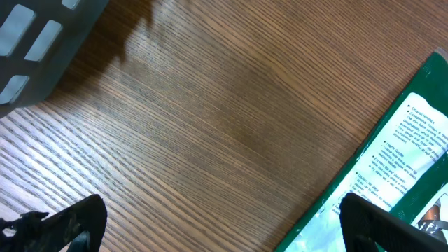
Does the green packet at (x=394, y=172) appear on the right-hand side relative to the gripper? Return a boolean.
True
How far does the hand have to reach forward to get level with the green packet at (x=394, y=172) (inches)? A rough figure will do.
The approach-axis offset between the TCP and the green packet at (x=394, y=172) is 3 in.
